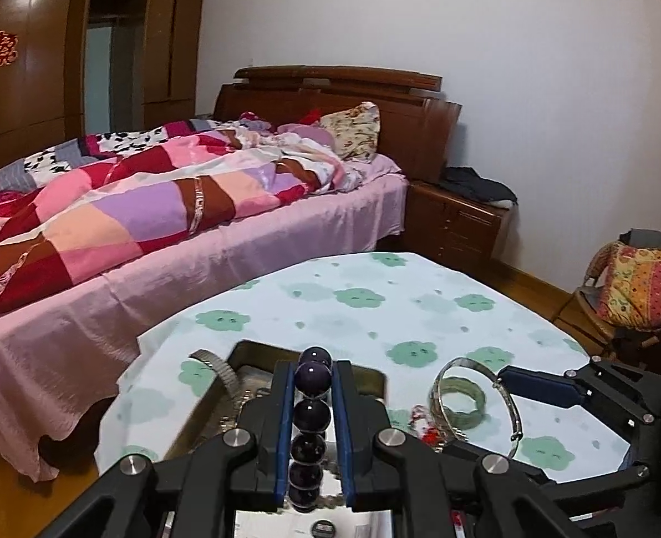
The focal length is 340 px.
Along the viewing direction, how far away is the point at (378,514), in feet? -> Around 0.7 feet.
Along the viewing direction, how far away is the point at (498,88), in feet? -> Around 5.2 feet.
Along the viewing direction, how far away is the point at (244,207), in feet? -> Around 3.5 feet.
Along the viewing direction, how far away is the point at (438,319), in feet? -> Around 1.5 feet.
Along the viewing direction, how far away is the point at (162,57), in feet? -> Around 8.4 feet.
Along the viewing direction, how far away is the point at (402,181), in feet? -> Around 5.7 feet.
